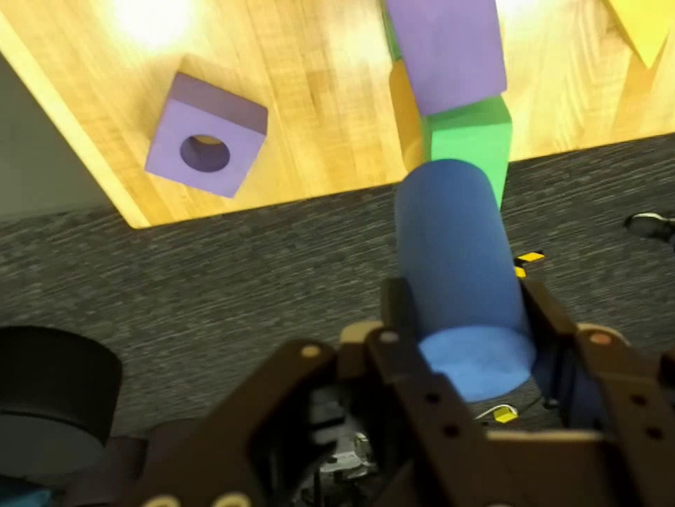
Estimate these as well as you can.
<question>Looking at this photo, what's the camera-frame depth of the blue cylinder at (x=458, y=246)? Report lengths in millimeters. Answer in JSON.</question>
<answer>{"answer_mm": 158}</answer>
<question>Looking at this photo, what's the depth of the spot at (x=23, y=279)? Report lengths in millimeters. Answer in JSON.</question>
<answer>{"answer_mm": 2418}</answer>
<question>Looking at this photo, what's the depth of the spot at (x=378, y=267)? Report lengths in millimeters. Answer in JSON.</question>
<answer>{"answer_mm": 2433}</answer>
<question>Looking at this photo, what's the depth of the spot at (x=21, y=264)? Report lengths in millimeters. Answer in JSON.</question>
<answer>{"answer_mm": 2344}</answer>
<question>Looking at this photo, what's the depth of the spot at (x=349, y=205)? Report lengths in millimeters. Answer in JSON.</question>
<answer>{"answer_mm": 2095}</answer>
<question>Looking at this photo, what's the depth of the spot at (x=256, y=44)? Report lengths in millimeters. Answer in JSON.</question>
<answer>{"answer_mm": 392}</answer>
